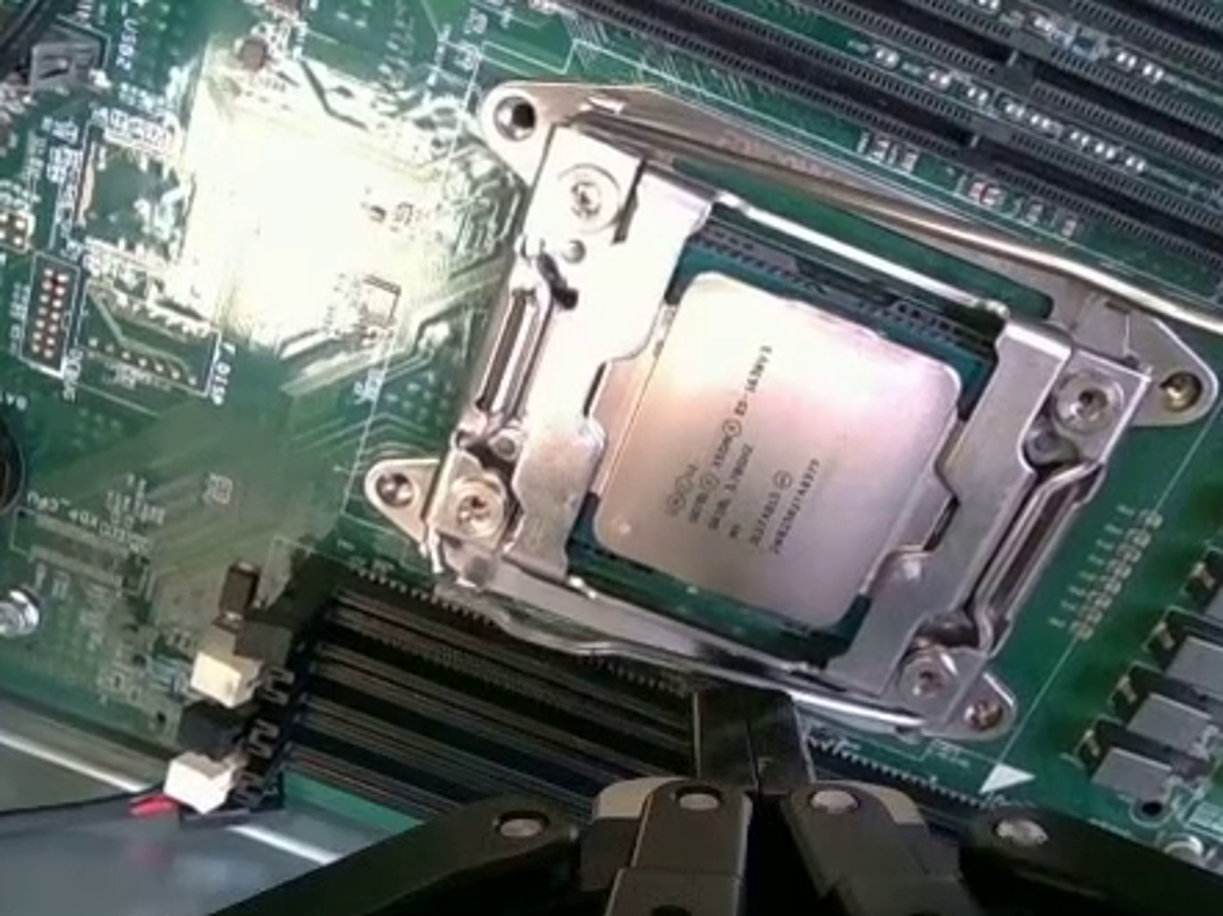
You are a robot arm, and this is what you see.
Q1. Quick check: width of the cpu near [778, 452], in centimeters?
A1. 3.9 cm

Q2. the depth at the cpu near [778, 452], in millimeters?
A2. 143 mm

